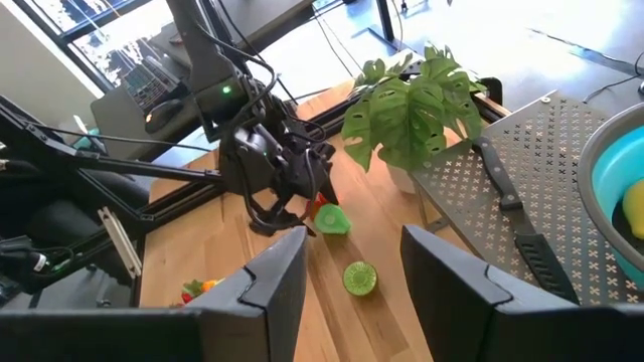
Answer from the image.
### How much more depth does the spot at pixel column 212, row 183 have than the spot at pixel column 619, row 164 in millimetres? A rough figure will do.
My estimate is 435 mm.

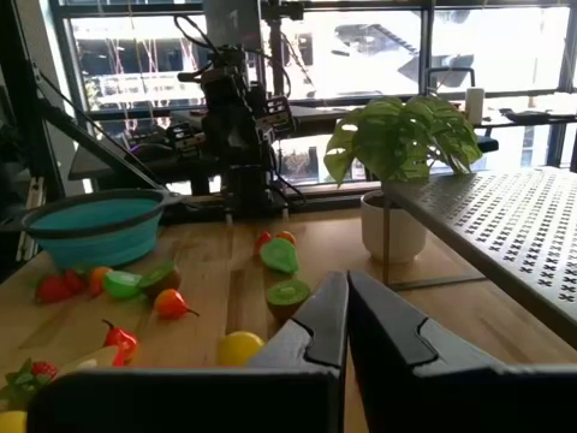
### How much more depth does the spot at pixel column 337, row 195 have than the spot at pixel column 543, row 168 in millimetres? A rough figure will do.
My estimate is 390 mm.

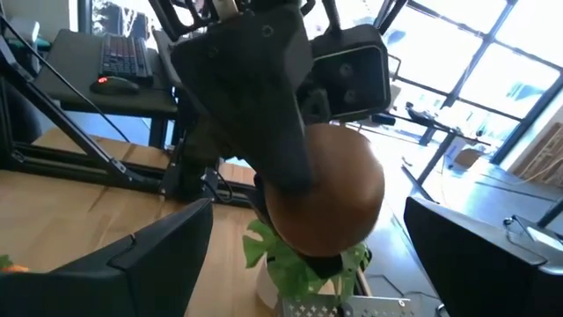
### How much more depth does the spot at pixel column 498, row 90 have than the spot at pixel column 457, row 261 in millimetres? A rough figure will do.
My estimate is 3738 mm.

